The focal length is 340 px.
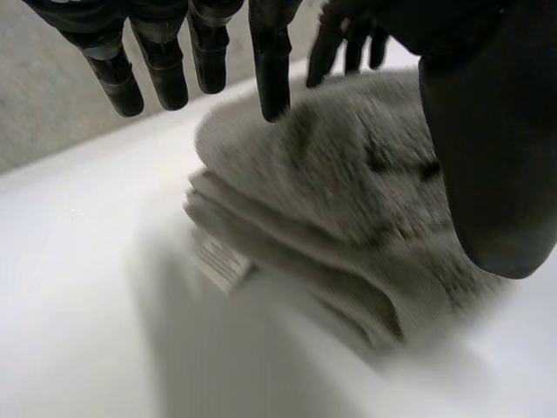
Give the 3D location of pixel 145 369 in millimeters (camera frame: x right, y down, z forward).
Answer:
(-100, 118, 255)

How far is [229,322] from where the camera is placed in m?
0.276

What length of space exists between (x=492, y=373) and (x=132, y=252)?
0.321 meters

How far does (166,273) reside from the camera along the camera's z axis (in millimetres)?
323

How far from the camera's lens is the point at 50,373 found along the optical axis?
0.859 feet

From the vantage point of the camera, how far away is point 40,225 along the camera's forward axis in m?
0.406

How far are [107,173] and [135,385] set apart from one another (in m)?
0.333

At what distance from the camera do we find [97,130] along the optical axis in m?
0.613

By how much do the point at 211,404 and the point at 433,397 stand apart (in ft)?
0.478

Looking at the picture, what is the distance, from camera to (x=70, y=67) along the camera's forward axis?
1.840ft

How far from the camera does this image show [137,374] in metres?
0.252

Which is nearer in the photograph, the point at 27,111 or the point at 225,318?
the point at 225,318

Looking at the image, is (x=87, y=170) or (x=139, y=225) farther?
(x=87, y=170)

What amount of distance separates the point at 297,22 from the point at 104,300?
2.269 feet

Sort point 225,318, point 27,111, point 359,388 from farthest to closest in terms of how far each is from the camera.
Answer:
point 27,111, point 225,318, point 359,388

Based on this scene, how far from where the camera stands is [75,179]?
19.13 inches

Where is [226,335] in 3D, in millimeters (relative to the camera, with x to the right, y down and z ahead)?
(-41, 97, 268)
